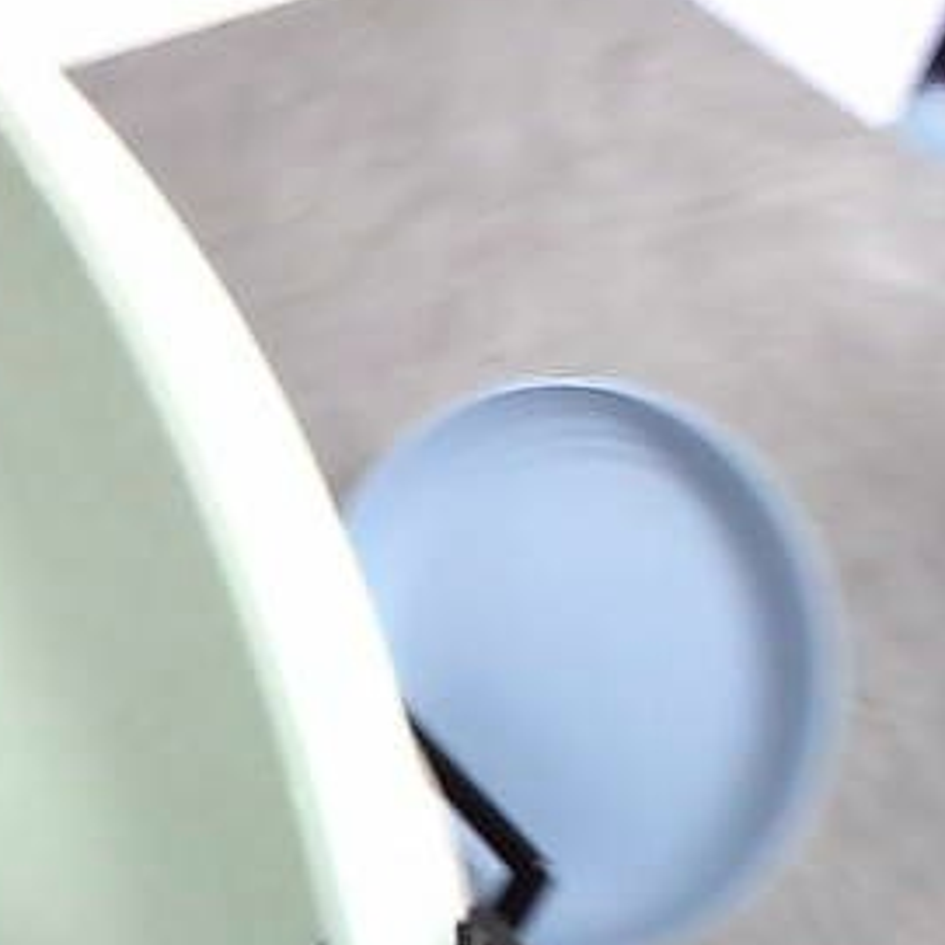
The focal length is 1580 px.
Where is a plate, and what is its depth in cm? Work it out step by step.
Location: (608, 598)
Opposite edges: (499, 390), (745, 890)
Span in the image = √((745 - 499)² + (890 - 390)²) = 557 px
Actual span ≈ 18.7 cm
Depth = focal length × actual span / span in the image = 1580 × 18.7 / 557 = 53.0 cm
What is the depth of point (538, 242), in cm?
82.6
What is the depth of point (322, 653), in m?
0.097
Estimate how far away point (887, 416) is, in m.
0.798
